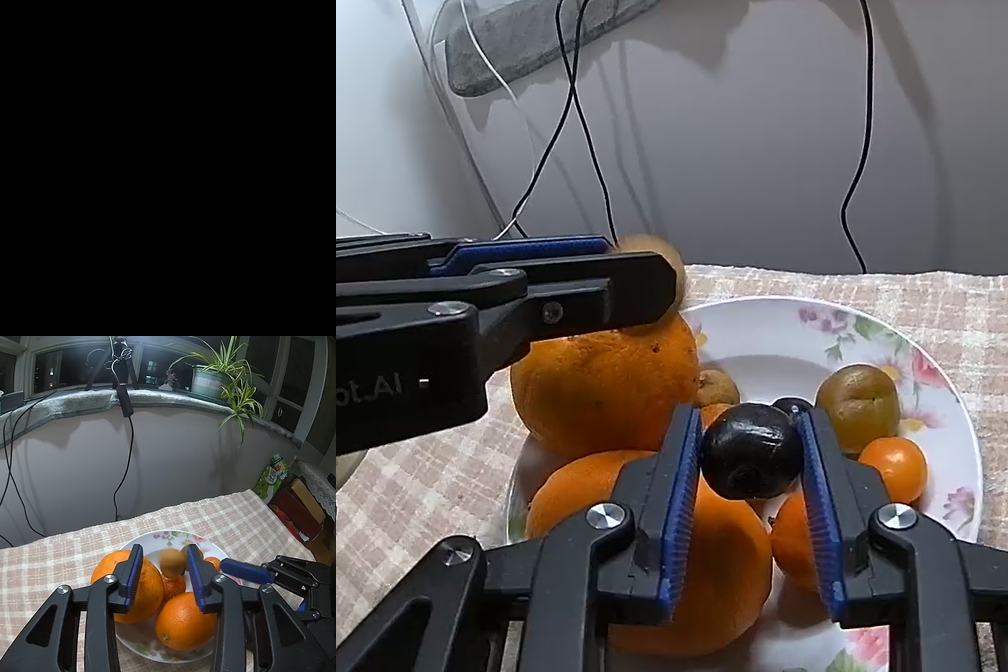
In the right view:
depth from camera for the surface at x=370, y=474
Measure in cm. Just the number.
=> 27.1
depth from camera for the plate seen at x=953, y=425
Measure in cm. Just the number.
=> 15.1
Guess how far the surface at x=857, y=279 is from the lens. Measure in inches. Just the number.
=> 10.6
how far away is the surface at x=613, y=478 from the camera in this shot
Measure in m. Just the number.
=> 0.141
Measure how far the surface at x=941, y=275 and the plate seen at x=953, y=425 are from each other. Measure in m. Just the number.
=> 0.129
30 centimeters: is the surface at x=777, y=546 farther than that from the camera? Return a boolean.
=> false
